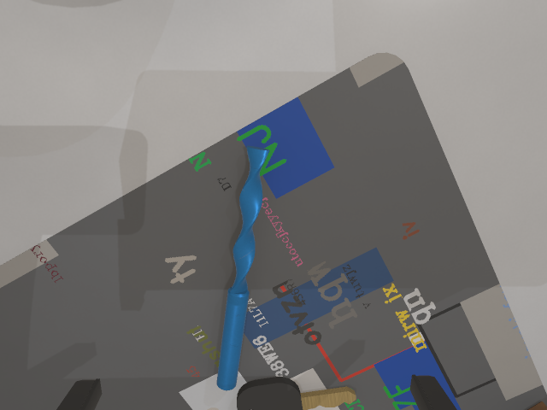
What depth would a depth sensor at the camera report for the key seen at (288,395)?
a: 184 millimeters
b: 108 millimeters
a

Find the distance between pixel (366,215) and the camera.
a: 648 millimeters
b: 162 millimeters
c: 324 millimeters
b

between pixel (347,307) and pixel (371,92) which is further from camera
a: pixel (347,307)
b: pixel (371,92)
a

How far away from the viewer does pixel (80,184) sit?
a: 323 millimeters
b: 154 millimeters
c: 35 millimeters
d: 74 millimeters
b

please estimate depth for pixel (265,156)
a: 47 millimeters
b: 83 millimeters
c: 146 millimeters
c

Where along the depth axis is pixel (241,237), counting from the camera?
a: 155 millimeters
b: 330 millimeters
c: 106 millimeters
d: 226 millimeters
a

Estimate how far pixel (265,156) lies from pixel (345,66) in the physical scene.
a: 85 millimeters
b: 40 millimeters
b

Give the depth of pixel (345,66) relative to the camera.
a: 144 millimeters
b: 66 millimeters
a

